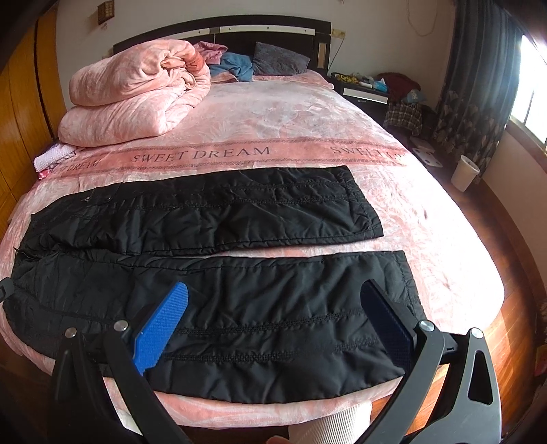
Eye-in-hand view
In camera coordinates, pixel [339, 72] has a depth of 153cm.
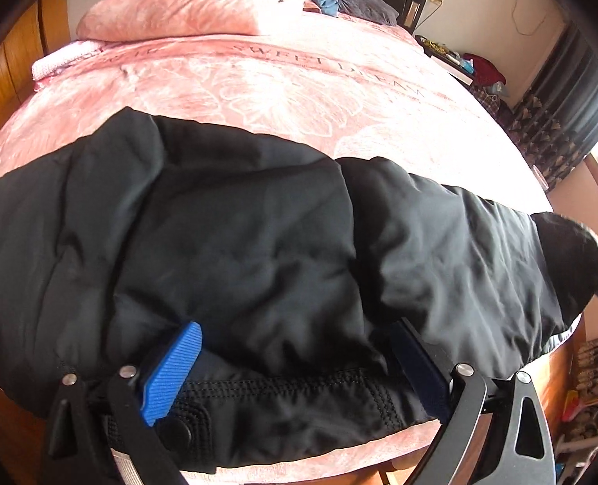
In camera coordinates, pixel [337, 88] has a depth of 32cm.
